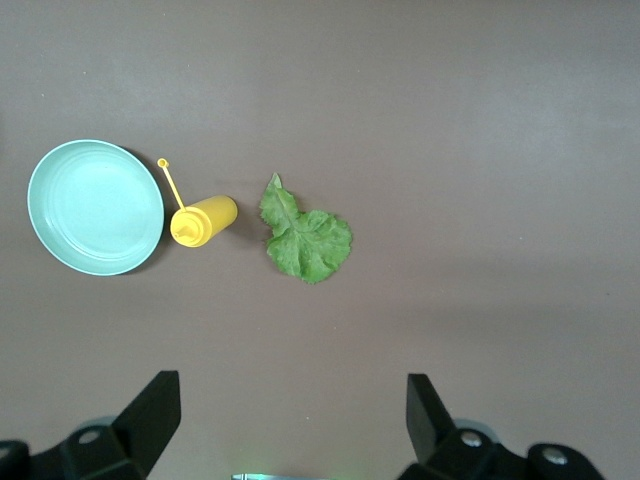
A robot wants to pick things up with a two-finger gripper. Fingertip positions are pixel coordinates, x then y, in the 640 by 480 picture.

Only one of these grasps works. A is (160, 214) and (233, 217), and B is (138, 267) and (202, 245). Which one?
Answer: A

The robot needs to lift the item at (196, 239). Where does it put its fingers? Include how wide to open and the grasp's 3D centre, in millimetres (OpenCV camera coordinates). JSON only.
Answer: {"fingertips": [[189, 188], [201, 248]], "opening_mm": 71, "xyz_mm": [-150, -27, 456]}

